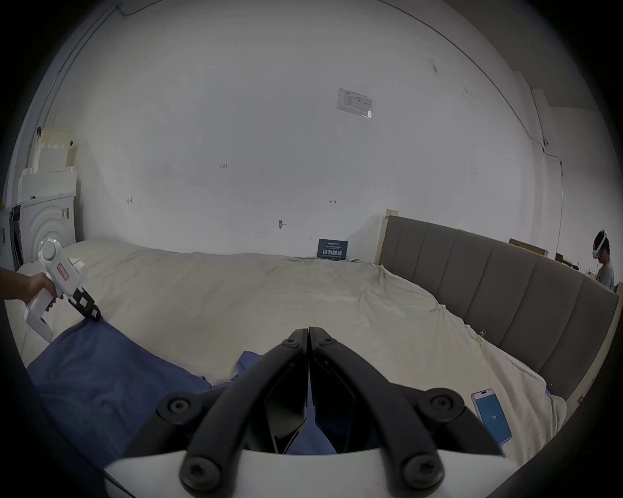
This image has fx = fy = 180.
The distance from the camera to pixel (231, 163) is 83 cm.
Pixel (427, 180) has a depth from the camera of 106 cm.
The camera is separated from pixel (391, 349) by 36 cm.
The real-world distance between pixel (427, 180) and pixel (252, 276) is approximately 124 cm.
